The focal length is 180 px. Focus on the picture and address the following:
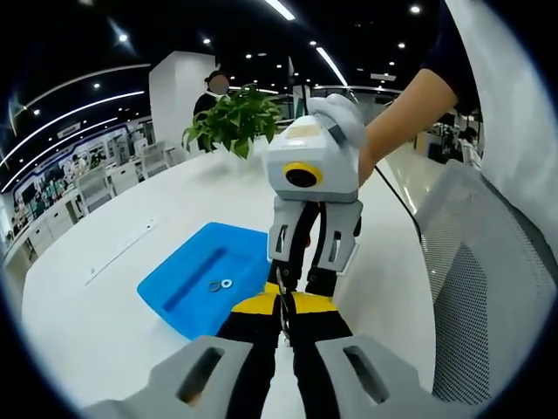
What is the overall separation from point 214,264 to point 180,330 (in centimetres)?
14.8

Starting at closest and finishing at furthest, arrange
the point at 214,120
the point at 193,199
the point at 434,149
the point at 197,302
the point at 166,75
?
1. the point at 197,302
2. the point at 193,199
3. the point at 214,120
4. the point at 166,75
5. the point at 434,149

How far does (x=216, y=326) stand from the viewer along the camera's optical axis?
14.5 centimetres

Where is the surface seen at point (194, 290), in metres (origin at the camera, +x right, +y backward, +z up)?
(-0.125, -0.222, -0.113)

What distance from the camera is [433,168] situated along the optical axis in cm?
328.4

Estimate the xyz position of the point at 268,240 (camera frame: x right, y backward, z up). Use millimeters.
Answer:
(-13, -174, -29)

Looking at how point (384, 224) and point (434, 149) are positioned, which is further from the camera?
point (434, 149)

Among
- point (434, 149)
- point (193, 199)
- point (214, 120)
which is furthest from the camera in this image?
point (434, 149)

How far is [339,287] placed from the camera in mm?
218

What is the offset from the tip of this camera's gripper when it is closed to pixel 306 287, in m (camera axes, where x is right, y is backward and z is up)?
(0.016, -0.027, -0.006)

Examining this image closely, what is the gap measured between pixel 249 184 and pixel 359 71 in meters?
5.849

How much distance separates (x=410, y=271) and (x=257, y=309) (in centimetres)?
24.7

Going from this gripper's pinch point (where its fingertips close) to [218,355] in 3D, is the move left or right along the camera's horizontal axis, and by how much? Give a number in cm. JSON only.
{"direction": "left", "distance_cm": 2.7}

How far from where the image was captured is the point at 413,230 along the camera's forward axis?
0.300m

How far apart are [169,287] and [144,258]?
0.457 ft

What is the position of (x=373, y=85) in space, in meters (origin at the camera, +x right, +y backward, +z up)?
(2.803, -4.204, 3.863)

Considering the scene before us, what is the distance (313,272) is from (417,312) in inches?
6.37

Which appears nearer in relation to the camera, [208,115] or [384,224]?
[384,224]

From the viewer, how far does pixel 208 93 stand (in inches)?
50.31

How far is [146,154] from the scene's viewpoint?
6.770 ft

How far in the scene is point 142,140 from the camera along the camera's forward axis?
8.331ft

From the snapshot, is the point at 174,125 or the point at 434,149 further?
the point at 434,149

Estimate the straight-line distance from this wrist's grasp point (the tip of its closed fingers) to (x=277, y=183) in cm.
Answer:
8.7

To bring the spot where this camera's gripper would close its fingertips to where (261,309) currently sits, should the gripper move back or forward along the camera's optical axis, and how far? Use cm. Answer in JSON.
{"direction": "back", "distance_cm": 2.7}

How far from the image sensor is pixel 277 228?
0.574ft

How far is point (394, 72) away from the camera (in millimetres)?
3453

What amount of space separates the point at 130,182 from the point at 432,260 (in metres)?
2.862
